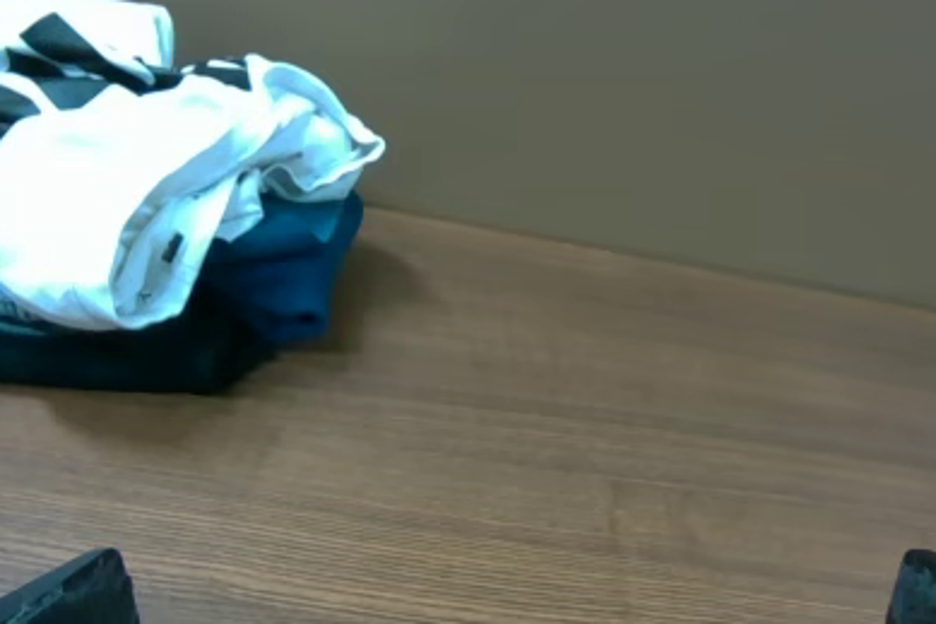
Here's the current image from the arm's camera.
Please say distance from gripper finger tip until the white garment near (123,177). Report lengths in m.
0.302
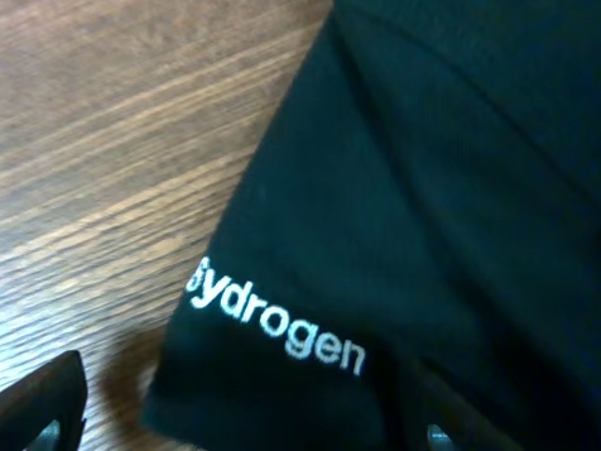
Please say distance from gripper finger tip until the T-shirt near (418,311). Report lengths in m.
0.045
